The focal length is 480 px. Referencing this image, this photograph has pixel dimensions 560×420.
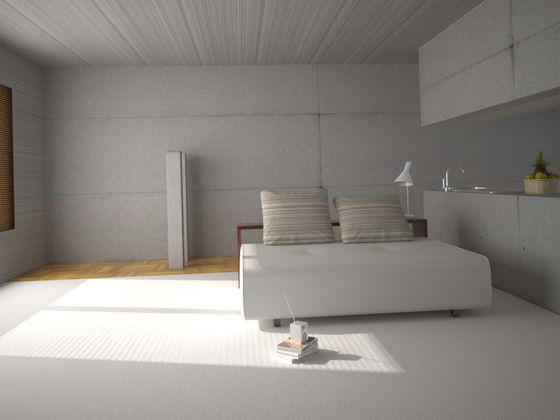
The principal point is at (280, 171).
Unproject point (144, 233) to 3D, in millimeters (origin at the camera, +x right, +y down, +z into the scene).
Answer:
(-2201, 1012, 7829)

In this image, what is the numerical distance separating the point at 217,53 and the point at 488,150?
4855 mm

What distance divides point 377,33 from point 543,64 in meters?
2.52

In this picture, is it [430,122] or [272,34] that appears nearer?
[272,34]

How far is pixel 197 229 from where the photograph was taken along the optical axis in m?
7.90

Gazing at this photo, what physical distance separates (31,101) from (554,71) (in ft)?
22.5

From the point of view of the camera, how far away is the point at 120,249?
25.6ft

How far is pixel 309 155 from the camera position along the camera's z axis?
8059 mm

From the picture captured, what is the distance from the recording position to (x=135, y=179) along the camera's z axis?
7831 mm

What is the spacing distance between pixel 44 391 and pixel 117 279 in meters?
3.44

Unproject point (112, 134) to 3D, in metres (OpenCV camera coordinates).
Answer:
(-2.71, -0.60, 7.81)

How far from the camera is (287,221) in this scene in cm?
534

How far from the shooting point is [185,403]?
8.93 ft

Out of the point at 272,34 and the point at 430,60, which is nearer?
the point at 272,34

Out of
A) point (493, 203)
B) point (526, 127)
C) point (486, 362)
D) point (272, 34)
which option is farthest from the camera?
point (526, 127)

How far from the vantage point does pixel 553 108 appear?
548 cm

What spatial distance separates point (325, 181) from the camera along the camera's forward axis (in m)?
8.07

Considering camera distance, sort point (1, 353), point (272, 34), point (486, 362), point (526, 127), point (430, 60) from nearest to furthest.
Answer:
point (486, 362) < point (1, 353) < point (272, 34) < point (430, 60) < point (526, 127)

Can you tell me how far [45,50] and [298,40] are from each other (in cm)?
353

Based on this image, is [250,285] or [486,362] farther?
[250,285]

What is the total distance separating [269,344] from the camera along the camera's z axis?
366 cm

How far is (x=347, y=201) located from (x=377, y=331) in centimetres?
196

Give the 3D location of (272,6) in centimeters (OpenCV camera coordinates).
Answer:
(-9, -181, 532)
